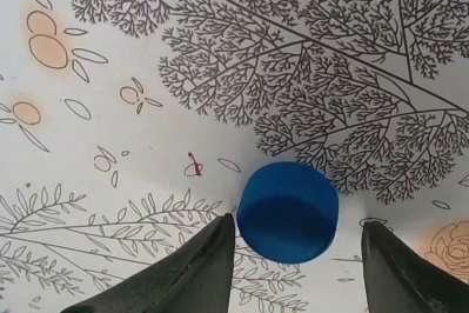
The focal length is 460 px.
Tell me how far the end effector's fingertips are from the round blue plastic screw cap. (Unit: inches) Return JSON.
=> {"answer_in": 0.7}
